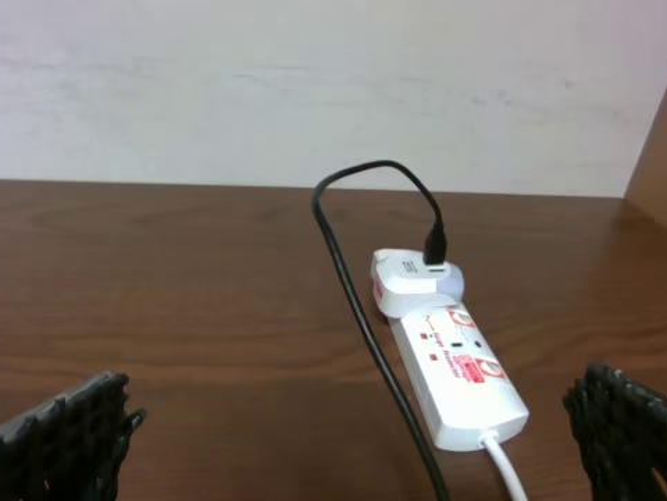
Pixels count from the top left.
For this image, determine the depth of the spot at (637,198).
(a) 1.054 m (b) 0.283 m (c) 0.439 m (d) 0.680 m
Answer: (d)
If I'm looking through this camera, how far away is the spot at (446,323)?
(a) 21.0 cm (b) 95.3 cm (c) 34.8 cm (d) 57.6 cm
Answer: (c)
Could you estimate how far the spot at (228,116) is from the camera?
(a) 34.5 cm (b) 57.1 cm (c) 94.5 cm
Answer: (b)
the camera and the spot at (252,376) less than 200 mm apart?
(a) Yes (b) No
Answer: (b)
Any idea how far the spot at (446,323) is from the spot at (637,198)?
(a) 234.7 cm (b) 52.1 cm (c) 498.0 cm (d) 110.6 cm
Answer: (b)
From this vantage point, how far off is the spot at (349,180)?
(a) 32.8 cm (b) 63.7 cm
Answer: (b)
